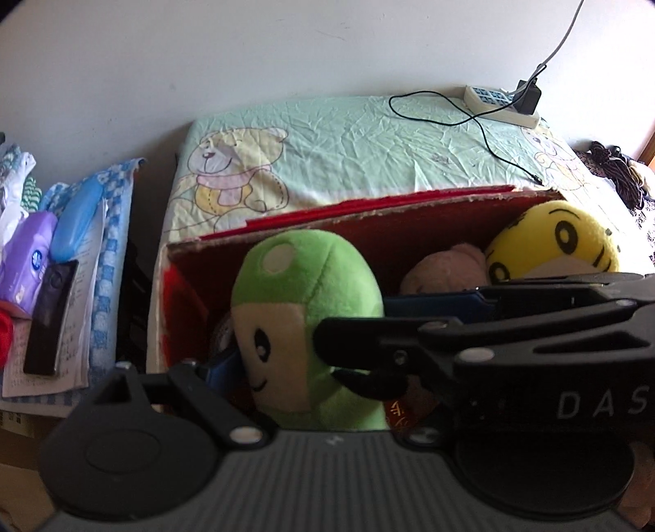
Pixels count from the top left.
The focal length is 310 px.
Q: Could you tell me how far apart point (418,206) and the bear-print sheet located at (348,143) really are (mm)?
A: 287 mm
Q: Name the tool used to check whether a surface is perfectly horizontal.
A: A spirit level
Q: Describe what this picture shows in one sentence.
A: A black gripper reaches toward a green plush toy with a smiling face in a red-lined box that also holds other plush toys, with a pale green bear-print sheet behind it and a phone and other items on a blue-and-white checked cloth to the left.
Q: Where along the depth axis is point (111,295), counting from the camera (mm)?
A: 291 mm
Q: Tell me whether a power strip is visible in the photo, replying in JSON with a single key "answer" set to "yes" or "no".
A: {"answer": "yes"}
